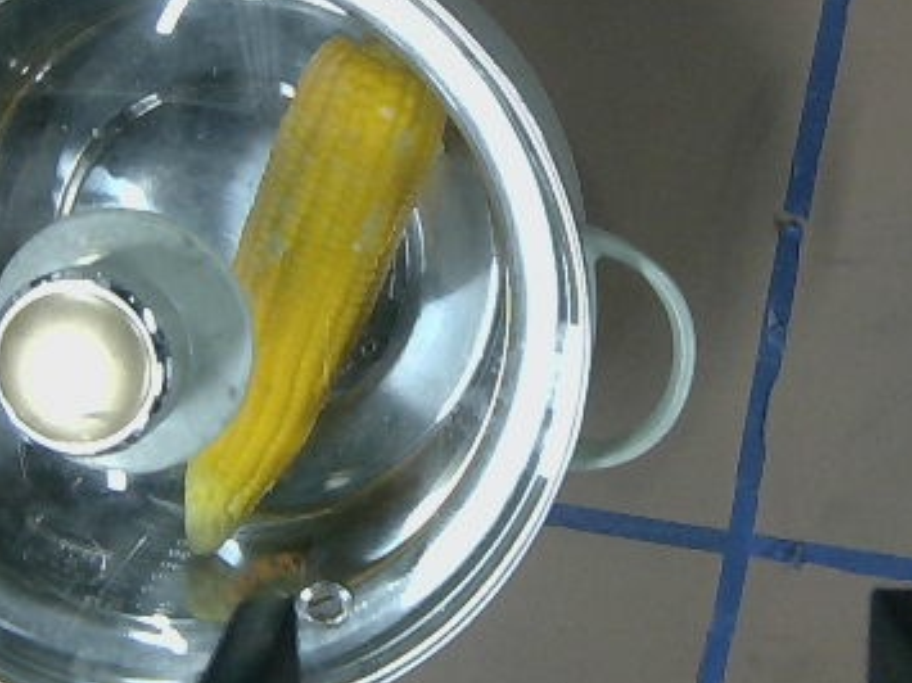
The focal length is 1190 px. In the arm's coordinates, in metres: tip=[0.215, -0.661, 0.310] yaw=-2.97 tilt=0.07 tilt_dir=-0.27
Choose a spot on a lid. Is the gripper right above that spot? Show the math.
Lid: at (19, 160)
Going straight down, the gripper lands at: (578, 375)
Error right in the image: about -0.197 m
Error up in the image: about 0.065 m
Image right, in the arm's axes = (cos(yaw), sin(yaw)) = (cos(-2.97), sin(-2.97)) = (-0.985, -0.171)
Image up, in the arm's axes = (-sin(yaw), cos(yaw)) = (0.171, -0.985)
Move = error right * image right + error up * image up = -0.197 * (-0.985, -0.171) + 0.065 * (0.171, -0.985) = (0.205, -0.030) m
Goal = tip + move = (0.215, -0.661) + (0.205, -0.030) = (0.420, -0.691) m
Distance to move = sqrt(0.205^2 + (-0.030)^2) = 0.207 m
Lined up (within 0.02 m)? 0.207 >= 0.02, so no
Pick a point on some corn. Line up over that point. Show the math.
Corn: at (358, 145)
Going straight down, the gripper lands at: (578, 375)
Error right in the image: about -0.067 m
Error up in the image: about 0.068 m
Image right, in the arm's axes = (cos(yaw), sin(yaw)) = (cos(-2.97), sin(-2.97)) = (-0.985, -0.171)
Image up, in the arm's axes = (-sin(yaw), cos(yaw)) = (0.171, -0.985)
Move = error right * image right + error up * image up = -0.067 * (-0.985, -0.171) + 0.068 * (0.171, -0.985) = (0.078, -0.056) m
Goal = tip + move = (0.215, -0.661) + (0.078, -0.056) = (0.293, -0.717) m
Distance to move = sqrt(0.078^2 + (-0.056)^2) = 0.096 m
Lined up before the move (within 0.02 m)? 0.096 >= 0.02, so no
